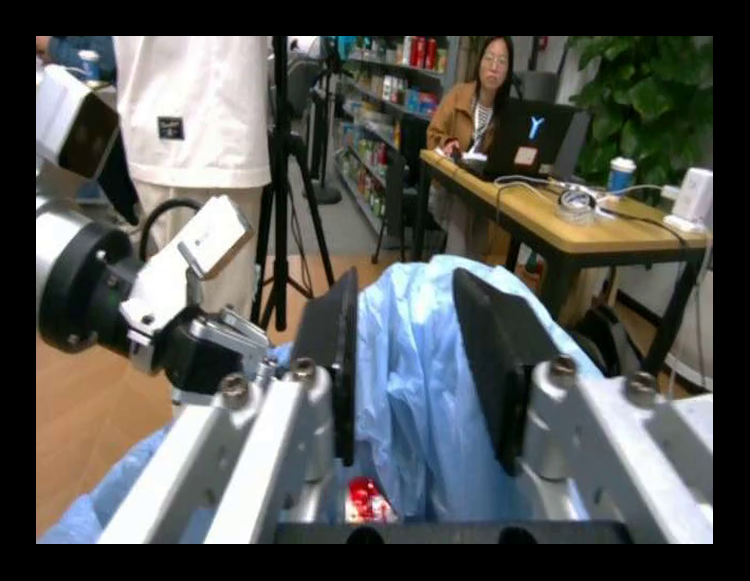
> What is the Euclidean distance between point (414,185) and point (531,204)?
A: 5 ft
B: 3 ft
B
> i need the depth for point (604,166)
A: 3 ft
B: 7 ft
B
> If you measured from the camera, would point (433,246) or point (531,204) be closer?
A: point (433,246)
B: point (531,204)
B
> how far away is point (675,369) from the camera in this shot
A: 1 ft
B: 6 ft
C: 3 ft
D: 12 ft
B
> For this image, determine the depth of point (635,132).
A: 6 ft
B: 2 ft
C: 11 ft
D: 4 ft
A
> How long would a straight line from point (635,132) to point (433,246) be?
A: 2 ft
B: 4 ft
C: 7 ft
B
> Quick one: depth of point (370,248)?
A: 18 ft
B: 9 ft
B
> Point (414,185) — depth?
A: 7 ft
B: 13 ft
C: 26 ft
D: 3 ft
A
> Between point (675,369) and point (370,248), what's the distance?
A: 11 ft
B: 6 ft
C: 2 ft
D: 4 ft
B
